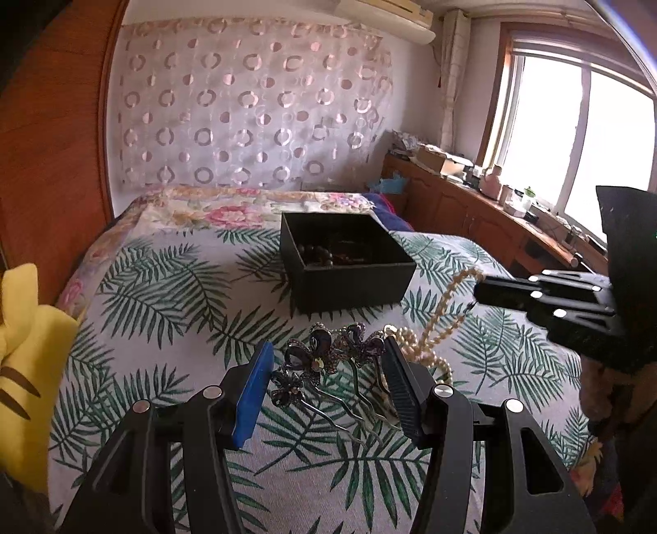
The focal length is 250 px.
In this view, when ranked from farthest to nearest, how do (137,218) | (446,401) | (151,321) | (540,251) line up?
(540,251) > (137,218) > (151,321) > (446,401)

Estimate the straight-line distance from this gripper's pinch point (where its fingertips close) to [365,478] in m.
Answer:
0.108

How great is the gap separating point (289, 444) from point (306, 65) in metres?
2.194

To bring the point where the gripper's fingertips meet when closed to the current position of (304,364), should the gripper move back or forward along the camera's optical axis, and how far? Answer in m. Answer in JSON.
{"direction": "back", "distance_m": 0.019}

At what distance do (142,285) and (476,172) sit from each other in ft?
6.810

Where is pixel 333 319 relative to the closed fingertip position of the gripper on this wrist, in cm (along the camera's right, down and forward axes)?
(0.5, 0.6, 12.6)

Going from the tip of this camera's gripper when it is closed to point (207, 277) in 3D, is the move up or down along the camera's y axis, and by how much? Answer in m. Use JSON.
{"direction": "up", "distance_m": 0.037}

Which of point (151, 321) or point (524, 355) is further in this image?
point (524, 355)

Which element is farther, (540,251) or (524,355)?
(540,251)

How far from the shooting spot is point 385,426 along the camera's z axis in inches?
6.73

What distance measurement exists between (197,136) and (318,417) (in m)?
2.067

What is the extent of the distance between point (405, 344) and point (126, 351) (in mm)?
269

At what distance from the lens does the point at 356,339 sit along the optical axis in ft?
0.380

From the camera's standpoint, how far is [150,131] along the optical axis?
4.376 feet

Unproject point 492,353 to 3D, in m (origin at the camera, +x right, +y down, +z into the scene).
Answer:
(0.198, 0.088, 0.247)

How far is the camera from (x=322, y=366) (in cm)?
11.3

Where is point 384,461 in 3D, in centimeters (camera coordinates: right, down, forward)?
(4.2, 13.3, 14.7)

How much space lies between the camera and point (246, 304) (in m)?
0.252

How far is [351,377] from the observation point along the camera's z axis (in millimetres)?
206

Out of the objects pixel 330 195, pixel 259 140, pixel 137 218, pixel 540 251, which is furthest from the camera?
pixel 259 140

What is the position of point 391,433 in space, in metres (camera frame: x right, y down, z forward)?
(0.050, 0.120, 0.166)

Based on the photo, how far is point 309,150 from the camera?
190.3 centimetres

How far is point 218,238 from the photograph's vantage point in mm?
344

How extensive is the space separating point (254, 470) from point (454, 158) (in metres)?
1.984

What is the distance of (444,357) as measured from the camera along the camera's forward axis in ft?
0.772

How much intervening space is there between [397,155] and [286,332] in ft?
7.265

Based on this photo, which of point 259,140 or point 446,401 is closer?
point 446,401
